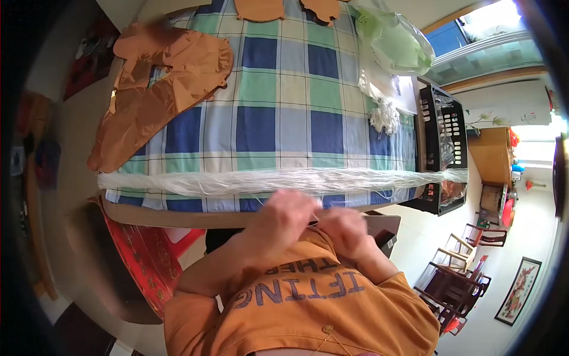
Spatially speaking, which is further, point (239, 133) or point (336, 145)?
point (336, 145)

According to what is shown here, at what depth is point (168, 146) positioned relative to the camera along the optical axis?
287 millimetres

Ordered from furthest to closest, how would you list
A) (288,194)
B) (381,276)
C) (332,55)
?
(332,55) > (381,276) > (288,194)

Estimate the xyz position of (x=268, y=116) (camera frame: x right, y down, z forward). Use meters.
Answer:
(-0.040, -0.117, 0.342)

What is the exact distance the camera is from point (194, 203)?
0.308 meters

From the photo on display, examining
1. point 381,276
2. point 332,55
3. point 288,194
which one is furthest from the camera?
point 332,55

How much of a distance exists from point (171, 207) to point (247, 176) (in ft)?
0.539

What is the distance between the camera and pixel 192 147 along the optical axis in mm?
303

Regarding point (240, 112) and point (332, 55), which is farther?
point (332, 55)

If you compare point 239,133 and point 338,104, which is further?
point 338,104

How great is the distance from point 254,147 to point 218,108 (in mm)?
104

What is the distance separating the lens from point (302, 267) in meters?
0.286

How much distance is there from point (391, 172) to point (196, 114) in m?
0.462

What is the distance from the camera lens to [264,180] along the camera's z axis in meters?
0.333

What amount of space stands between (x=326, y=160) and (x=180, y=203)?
1.000ft

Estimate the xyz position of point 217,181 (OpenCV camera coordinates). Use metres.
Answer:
(-0.126, 0.008, 0.305)

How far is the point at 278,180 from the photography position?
339 millimetres

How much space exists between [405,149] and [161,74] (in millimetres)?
639

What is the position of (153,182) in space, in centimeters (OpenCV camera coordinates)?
(-25.0, 1.0, 26.7)

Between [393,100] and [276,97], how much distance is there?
33.1 centimetres

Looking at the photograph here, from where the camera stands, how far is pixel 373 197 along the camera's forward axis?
1.340ft

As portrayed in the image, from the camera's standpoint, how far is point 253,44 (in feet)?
1.037

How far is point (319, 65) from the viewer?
359mm
